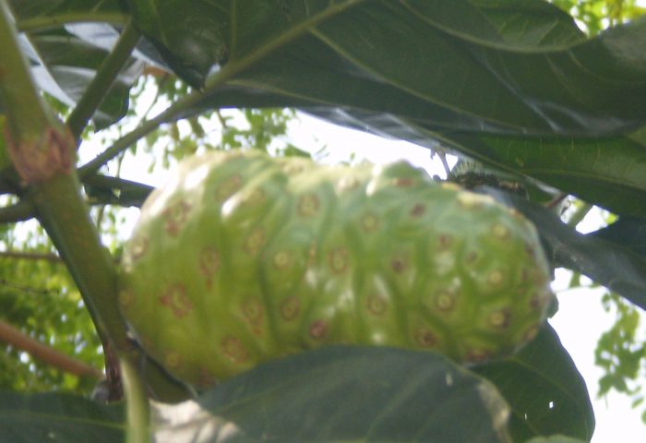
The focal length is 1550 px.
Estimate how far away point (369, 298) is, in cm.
38.6
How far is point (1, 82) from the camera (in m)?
0.40
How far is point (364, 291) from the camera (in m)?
0.39
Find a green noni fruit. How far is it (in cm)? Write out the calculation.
Pixel: (326, 266)
Edges: (123, 262), (547, 269)
Size in pixels = √((547 - 123)² + (269 - 262)²) = 424 px
Actual size ≈ 10.8 cm
Depth = focal length × actual size / size in pixels = 1550 × 10.8 / 424 = 39.5 cm
